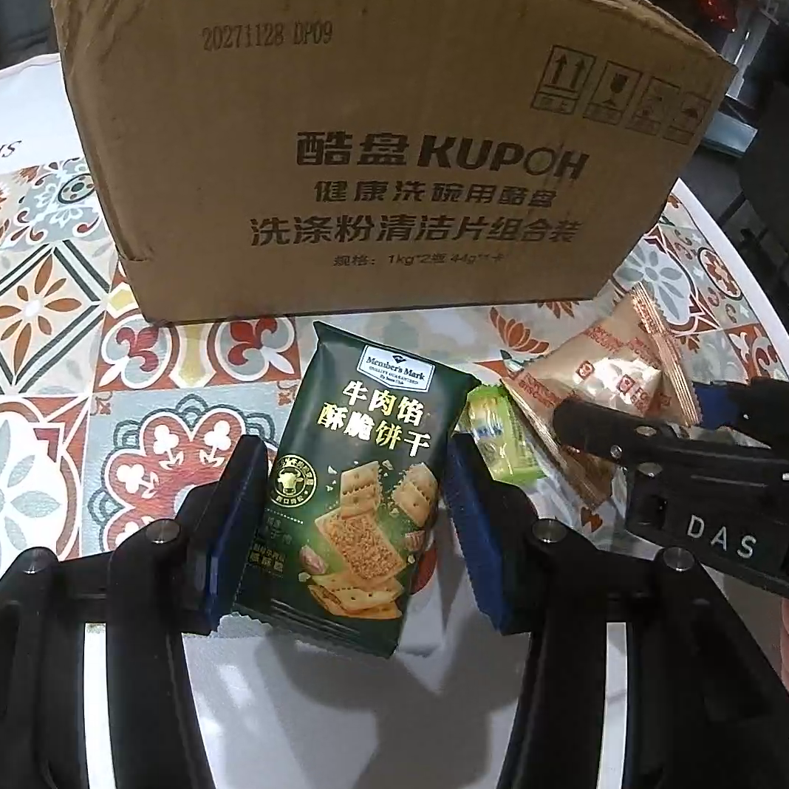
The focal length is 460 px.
Query: Is the x-value of the dark green snack packet at pixel [361, 453] larger than that of the small green packet at pixel [493, 420] in the image?
Result: No.
Query: If a pointer moved straight across the picture from left to right, would it pass the small green packet at pixel [493, 420] before the dark green snack packet at pixel [361, 453]?
Result: No.
Query: By the rule that equal-sized things look smaller with distance, which of two equal-sized objects at these positions would seem smallest, the small green packet at pixel [493, 420] or the dark green snack packet at pixel [361, 453]?
Result: The small green packet.
Query: If the camera's view of one object were obstructed by the other after lining them up, which would be doing the obstructing, the dark green snack packet at pixel [361, 453] or the small green packet at pixel [493, 420]?
Result: The dark green snack packet.
